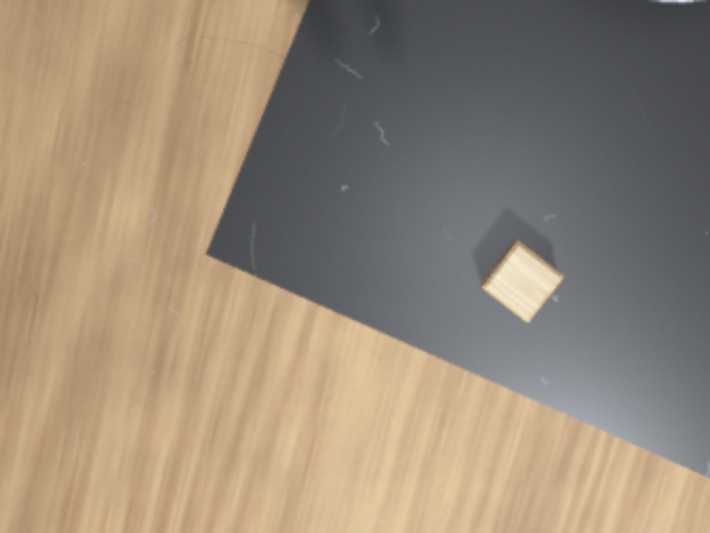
What's the distance to the block @ (x=521, y=281) from the camera position? 28.8 centimetres
Between the point at (x=540, y=331) and the block @ (x=521, y=281), what's the distance? 3.3 centimetres
how about the point at (x=635, y=344), is it farther than 23 centimetres from the camera yes
the depth at the point at (x=17, y=500)? 34.5 centimetres
How far from the camera would you say the point at (x=232, y=472) is? 33.2 centimetres
Let me know whether the point at (x=142, y=531) is farther from the camera than 14 centimetres. yes
